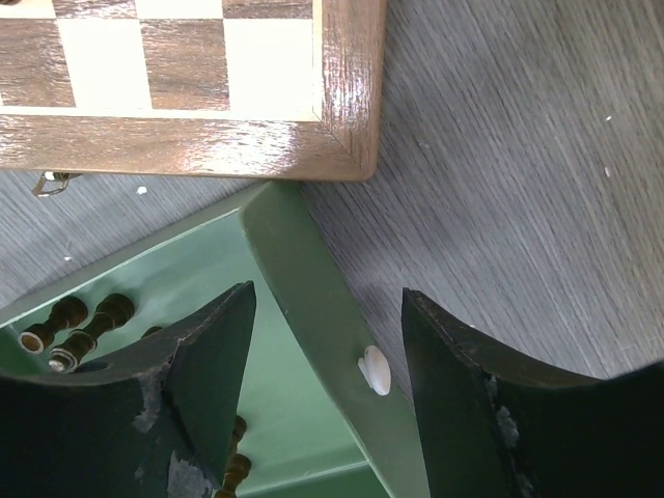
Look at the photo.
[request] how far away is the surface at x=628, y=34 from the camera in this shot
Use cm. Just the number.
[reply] 14.7
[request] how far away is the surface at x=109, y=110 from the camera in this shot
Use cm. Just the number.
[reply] 15.3
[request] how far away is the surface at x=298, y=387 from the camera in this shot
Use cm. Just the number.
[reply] 22.8
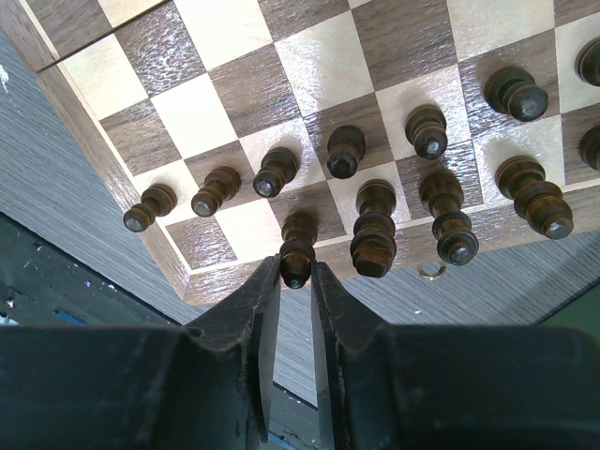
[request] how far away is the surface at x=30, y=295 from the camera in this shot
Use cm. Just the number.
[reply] 28.3
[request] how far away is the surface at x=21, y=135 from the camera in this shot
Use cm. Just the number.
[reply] 21.3
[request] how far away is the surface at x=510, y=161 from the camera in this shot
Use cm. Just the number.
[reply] 14.4
